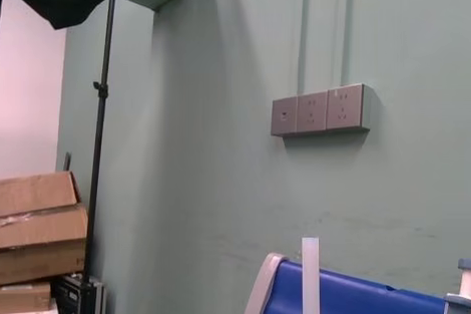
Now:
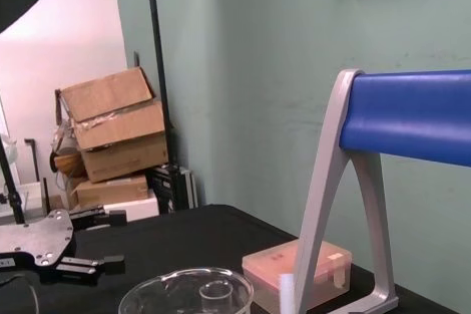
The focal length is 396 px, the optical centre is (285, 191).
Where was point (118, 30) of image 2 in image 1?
[55, 129]
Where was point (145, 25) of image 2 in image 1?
[85, 131]
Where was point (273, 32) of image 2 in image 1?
[210, 167]
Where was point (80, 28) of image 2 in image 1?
[14, 122]
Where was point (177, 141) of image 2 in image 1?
[95, 249]
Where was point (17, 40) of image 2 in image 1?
out of view
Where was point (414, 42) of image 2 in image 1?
[334, 204]
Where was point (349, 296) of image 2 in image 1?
out of view
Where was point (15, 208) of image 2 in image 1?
out of view
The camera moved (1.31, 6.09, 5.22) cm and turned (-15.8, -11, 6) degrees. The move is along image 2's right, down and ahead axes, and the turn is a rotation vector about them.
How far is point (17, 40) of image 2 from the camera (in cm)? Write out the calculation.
Match in image 1: out of view, so can't triangulate
Depth by eye ~ 225.7 cm
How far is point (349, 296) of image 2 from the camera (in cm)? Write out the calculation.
Match in image 1: out of view, so can't triangulate
Depth by eye ~ 50.6 cm
